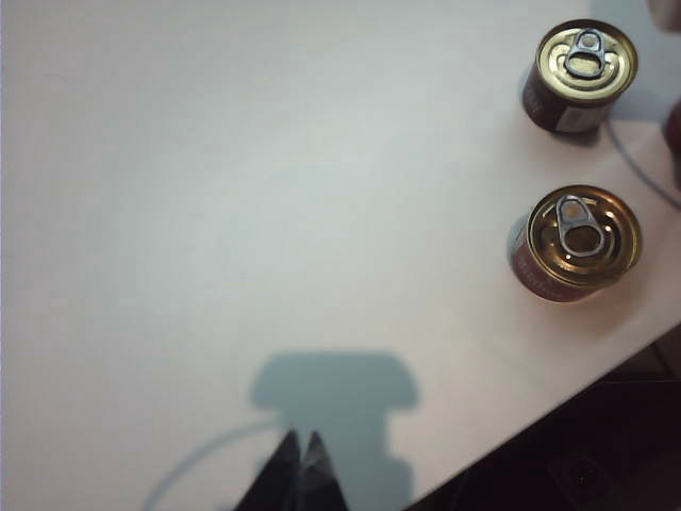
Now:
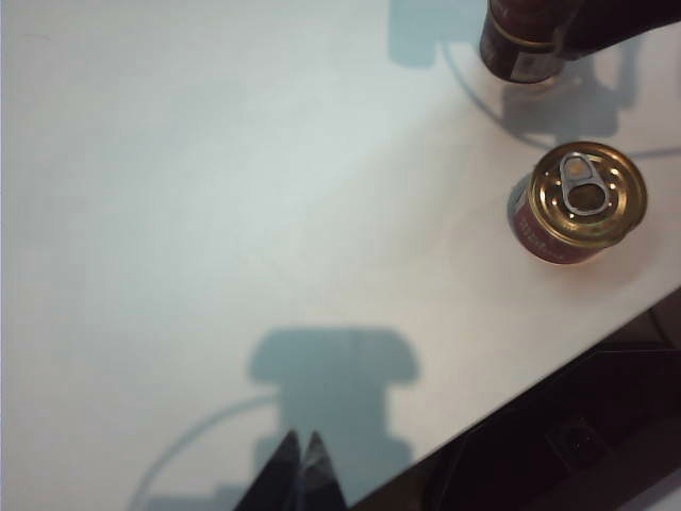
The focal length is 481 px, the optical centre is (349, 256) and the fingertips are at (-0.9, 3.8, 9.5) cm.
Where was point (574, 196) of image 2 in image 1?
[570, 238]
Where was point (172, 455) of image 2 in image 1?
[173, 480]
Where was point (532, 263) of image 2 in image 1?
[531, 301]
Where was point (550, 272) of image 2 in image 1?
[549, 309]
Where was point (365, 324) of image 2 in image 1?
[366, 348]
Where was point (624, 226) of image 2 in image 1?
[619, 267]
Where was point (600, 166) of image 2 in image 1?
[595, 209]
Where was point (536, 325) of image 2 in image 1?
[535, 361]
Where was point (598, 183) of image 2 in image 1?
[594, 225]
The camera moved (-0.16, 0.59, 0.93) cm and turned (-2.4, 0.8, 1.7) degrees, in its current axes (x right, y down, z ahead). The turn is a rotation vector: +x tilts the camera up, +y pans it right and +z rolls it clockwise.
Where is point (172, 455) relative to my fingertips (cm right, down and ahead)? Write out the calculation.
In image 1: (173, 480)
Lens distortion: small
Corrected for the turn = (173, 480) rotated by (2.4, -0.8, -1.7) degrees = (175, 462)
Disparity in y = 462 - 455 = 7 px, too small to triangulate
Depth: about 25.5 cm
Right of the camera: about -9.3 cm
Down from the camera: about 10.4 cm
From the fingertips = (right, down, depth) - fingertips = (-9.3, 10.4, 25.5) - (-0.9, 3.8, 9.5) = (-8.4, 6.6, 16.0) cm
If I closed now, would that point be between the fingertips? no
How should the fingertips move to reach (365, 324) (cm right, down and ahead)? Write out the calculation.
In image 1: (366, 348)
Lens distortion: small
Corrected for the turn = (366, 348) rotated by (2.4, -0.8, -1.7) degrees = (362, 327)
Disparity in x = 362 - 365 = -3 px, too small to triangulate
Depth: about 26.1 cm
Right of the camera = (x - centre x) * depth / focal length = (365 - 349) * 26.1 / 481 = 0.9 cm
Down from the camera = (y - centre y) * depth / focal length = (324 - 256) * 26.1 / 481 = 3.7 cm
From the fingertips = (right, down, depth) - fingertips = (0.9, 3.7, 26.1) - (-0.9, 3.8, 9.5) = (1.8, -0.1, 16.6) cm
If I closed now, would that point be between the fingertips? no
